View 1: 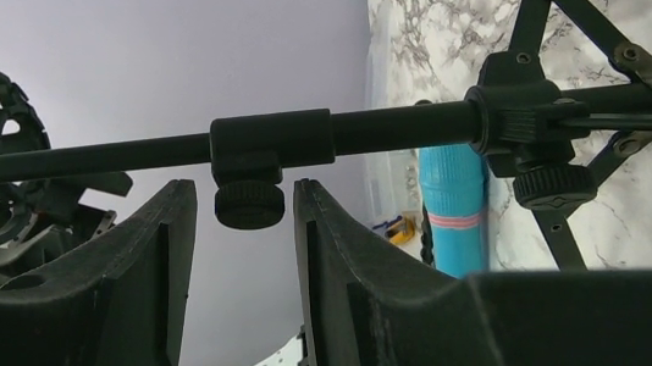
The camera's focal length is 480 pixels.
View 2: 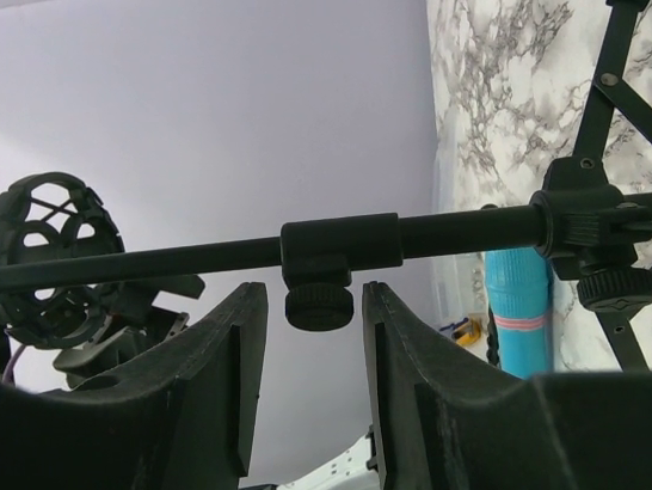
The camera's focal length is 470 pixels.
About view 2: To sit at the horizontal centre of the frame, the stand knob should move left.
